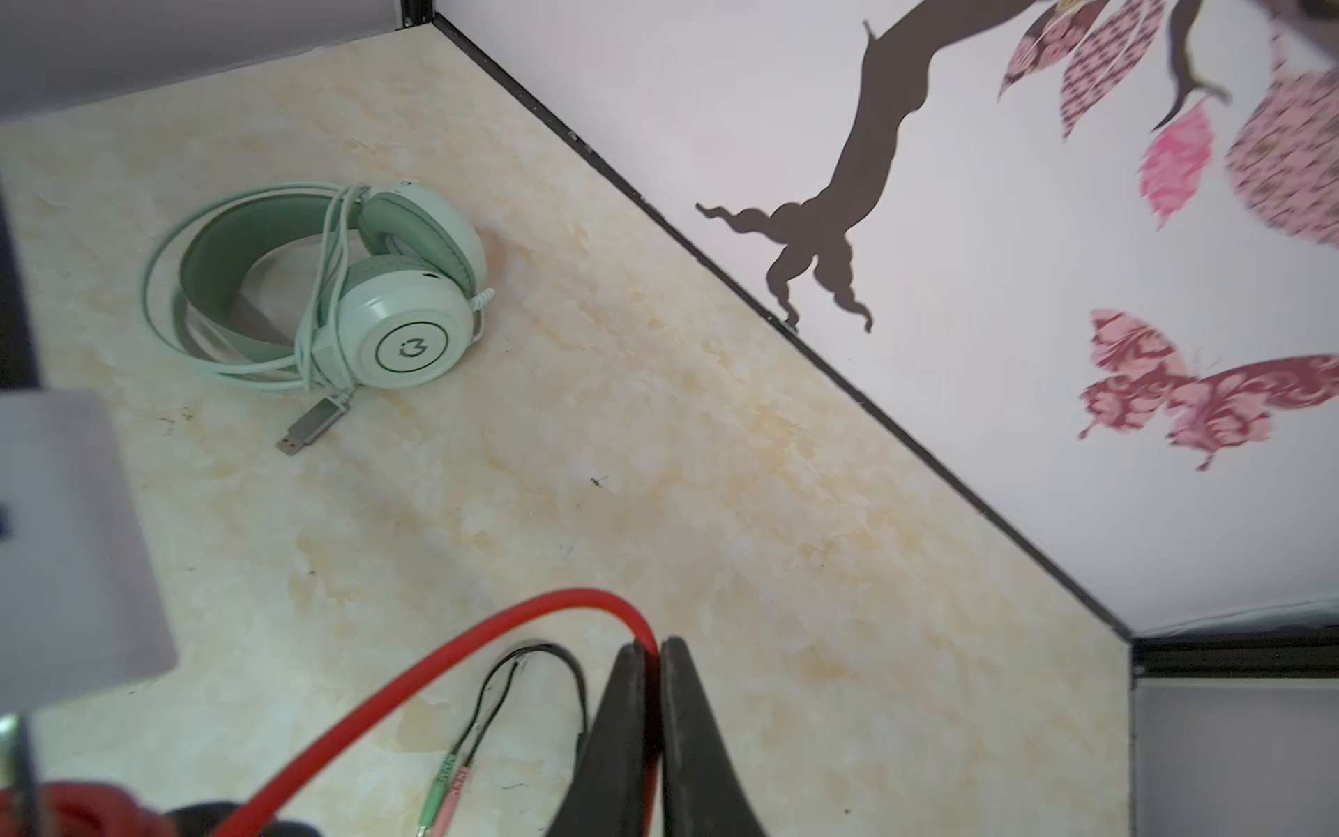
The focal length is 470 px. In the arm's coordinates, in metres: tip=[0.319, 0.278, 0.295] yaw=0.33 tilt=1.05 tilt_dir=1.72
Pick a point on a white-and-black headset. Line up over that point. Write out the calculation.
White-and-black headset: at (392, 318)
Spot straight below the gripper: (644, 664)
Offset right in the picture ≈ -0.119 m
Offset up in the picture ≈ 0.204 m
Picture right, in the arm's axes = (cos(yaw), sin(yaw)) = (cos(0.33), sin(0.33)) = (0.946, 0.324)
Picture up, in the arm's axes = (-sin(yaw), cos(yaw)) = (-0.324, 0.946)
Move = offset right * picture right + offset up * picture up = -0.119 * (0.946, 0.324) + 0.204 * (-0.324, 0.946) = (-0.179, 0.154) m
New position = tip + move = (0.319, 0.278) + (-0.179, 0.154) = (0.140, 0.432) m
Length of the move = sqrt((-0.179)^2 + 0.154^2) = 0.236 m
Lined up before moving (within 0.02 m)? 0.236 >= 0.02, so no
